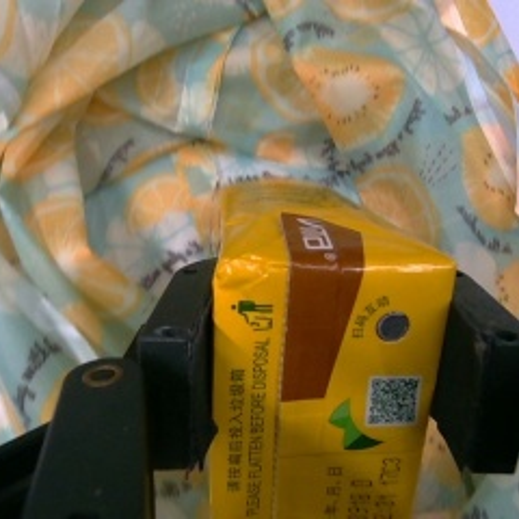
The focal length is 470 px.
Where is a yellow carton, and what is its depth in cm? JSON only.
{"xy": [331, 286], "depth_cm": 7.8}
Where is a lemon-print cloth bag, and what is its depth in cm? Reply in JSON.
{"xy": [40, 143], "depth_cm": 15.5}
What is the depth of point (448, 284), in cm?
8.1
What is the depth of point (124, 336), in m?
0.16
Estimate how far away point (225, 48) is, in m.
0.19
